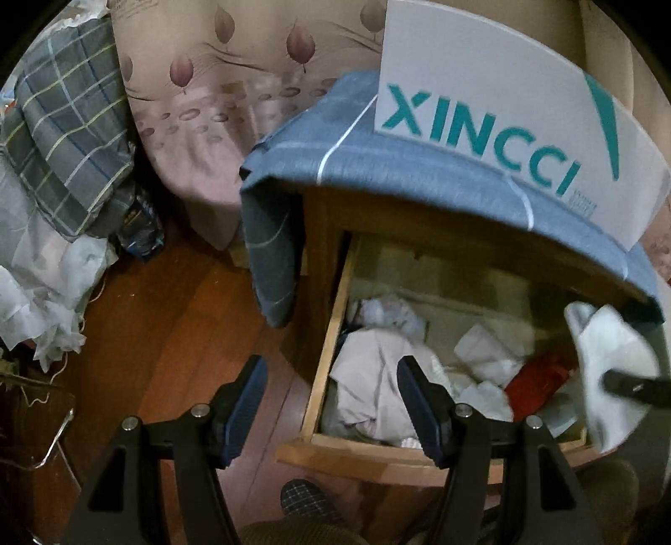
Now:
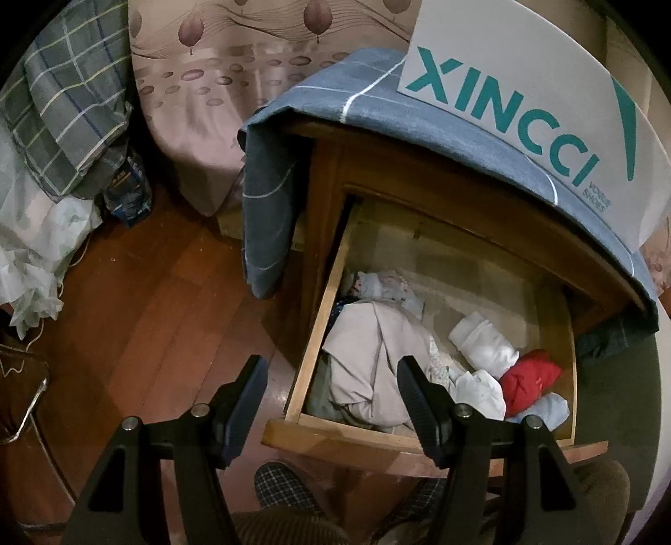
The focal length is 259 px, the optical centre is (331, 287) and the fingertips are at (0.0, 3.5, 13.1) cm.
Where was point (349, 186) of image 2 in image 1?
[341, 228]
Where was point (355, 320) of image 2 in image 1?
[358, 348]
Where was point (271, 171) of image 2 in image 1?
[267, 222]
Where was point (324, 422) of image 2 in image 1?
[335, 440]
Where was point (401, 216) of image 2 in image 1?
[396, 244]
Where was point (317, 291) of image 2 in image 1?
[324, 321]
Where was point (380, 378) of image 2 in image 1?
[383, 398]
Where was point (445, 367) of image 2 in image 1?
[450, 382]
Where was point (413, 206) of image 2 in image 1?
[403, 238]
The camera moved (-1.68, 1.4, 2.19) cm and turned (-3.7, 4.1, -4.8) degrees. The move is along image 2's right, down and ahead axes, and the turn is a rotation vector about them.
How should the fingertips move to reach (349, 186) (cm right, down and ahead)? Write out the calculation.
Same point in image 1: (341, 228)
Lens distortion: too large to triangulate
Depth: about 20.5 cm
Right of the camera: about 1.5 cm
Down from the camera: about -8.5 cm
From the fingertips = (right, down, depth) - fingertips = (1.5, -8.5, 20.5) - (0.0, 3.5, 13.1) = (1.5, -12.0, 7.4) cm
Between the fingers? no
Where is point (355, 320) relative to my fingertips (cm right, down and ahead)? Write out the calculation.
Same point in image 1: (358, 348)
Lens distortion: small
With the camera's turn undone = (358, 348) rotated by (3.7, -4.1, 4.8) degrees = (335, 332)
Parallax in x = 335 - 355 = -20 px
Pixels from centre = 335 - 331 = 4 px
Depth = (focal length * move right - pixels from centre * move ahead) / parallax = (259 * (-1.68) - 4 * 2.19) / (-20) = (-435.12 - 8.76) / (-20) = -443.88 / (-20) = 22.2 cm
Right of the camera = (x - centre x) * depth / focal length = (355 - 331) * 22.2 / 259 = 2.1 cm
Down from the camera = (y - centre y) * depth / focal length = (320 - 287) * 22.2 / 259 = 2.8 cm
From the fingertips = (right, down, depth) - fingertips = (2.1, 2.8, 22.2) - (0.0, 3.5, 13.1) = (2.1, -0.7, 9.1) cm
Between the fingers? no
